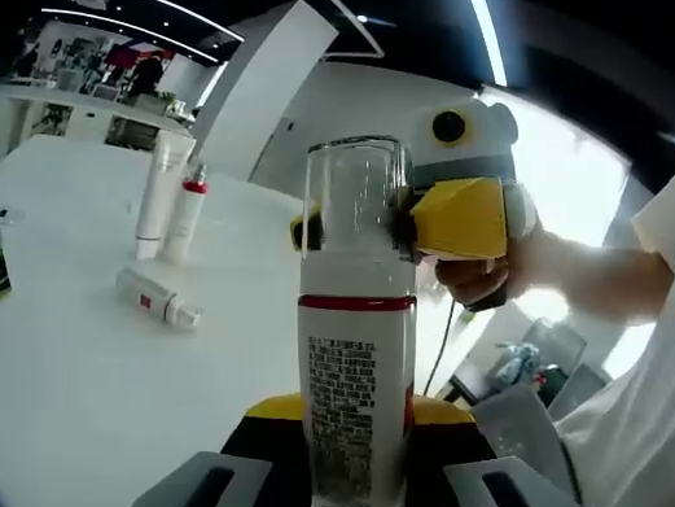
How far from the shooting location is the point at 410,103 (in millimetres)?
2601

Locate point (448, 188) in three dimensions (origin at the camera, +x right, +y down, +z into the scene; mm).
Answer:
(30, -18, 70)

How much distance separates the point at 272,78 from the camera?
7.635 feet

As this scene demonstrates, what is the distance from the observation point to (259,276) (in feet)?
1.65

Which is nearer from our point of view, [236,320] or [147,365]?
[147,365]

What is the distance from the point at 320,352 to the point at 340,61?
4068mm

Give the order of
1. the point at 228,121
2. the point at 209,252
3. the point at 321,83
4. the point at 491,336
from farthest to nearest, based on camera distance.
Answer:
the point at 321,83
the point at 228,121
the point at 491,336
the point at 209,252

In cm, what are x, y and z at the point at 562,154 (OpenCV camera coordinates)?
(203.6, -96.7, 176.6)

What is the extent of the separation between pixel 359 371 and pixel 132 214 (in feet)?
1.85

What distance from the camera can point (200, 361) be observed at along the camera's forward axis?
0.26 meters

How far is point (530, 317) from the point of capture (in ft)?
5.72

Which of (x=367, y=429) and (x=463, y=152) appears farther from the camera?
(x=463, y=152)

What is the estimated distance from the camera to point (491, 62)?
1.60 meters

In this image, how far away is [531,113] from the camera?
192.2 cm

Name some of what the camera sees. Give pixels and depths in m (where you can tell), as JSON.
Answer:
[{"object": "red-capped bottle", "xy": [187, 212], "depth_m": 0.357}, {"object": "white table", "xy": [55, 387]}, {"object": "white tube", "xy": [158, 186], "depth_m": 0.307}, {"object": "small tube", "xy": [156, 296], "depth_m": 0.263}, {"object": "white bottle", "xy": [355, 412], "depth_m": 0.065}, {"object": "clear cap", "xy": [355, 192]}]

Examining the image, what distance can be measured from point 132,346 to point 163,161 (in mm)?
233

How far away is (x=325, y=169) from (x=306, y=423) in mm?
75

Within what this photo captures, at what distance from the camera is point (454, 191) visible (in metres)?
0.07
